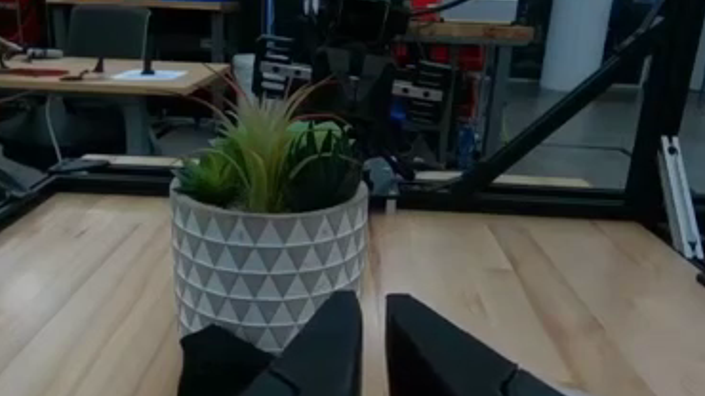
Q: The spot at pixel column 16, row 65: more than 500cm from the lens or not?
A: no
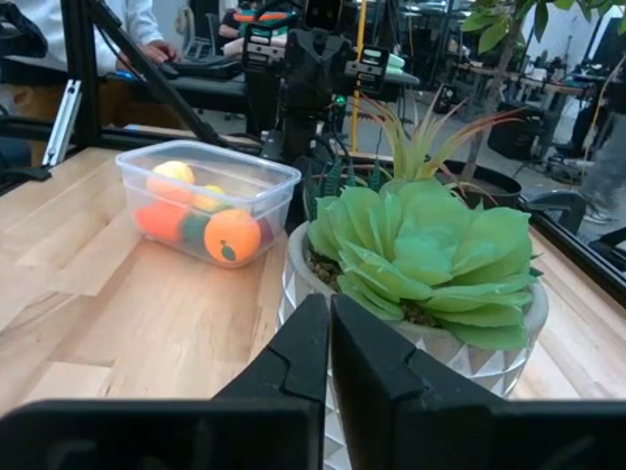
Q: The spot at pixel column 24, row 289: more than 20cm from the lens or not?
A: yes
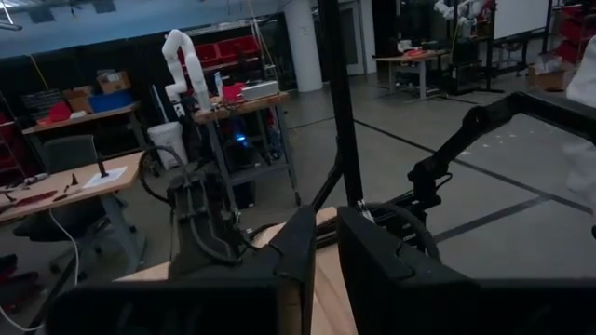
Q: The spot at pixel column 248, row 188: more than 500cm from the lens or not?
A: no
